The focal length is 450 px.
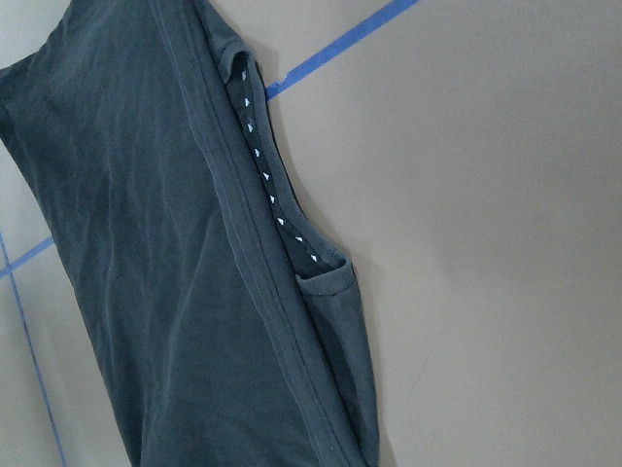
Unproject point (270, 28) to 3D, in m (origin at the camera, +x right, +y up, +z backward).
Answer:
(-0.031, 0.151, -0.335)

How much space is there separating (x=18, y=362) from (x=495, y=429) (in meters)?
0.643

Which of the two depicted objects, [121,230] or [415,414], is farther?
[121,230]

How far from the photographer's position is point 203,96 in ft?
1.176

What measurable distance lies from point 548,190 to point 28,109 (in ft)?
1.850

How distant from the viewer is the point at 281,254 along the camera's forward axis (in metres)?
0.344

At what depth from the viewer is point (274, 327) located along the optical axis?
348 mm

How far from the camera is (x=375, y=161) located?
0.303 metres

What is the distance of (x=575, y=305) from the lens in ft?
0.817

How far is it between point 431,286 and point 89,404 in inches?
18.22

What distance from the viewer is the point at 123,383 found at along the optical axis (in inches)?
19.02

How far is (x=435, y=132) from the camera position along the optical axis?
280 mm

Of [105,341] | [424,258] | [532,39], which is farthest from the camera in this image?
[105,341]

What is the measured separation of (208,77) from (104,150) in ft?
0.575

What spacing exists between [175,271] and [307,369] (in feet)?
0.530

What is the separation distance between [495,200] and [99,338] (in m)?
0.442

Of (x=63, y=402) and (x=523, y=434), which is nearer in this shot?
(x=523, y=434)

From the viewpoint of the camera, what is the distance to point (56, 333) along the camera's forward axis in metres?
0.567

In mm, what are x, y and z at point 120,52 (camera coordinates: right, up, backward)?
(-183, 173, -430)

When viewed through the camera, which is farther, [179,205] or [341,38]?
[179,205]

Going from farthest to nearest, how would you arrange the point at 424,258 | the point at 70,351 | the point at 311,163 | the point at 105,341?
the point at 70,351, the point at 105,341, the point at 311,163, the point at 424,258

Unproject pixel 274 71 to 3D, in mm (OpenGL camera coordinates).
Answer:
(-28, 120, -336)

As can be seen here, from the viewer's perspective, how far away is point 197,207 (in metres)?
0.394
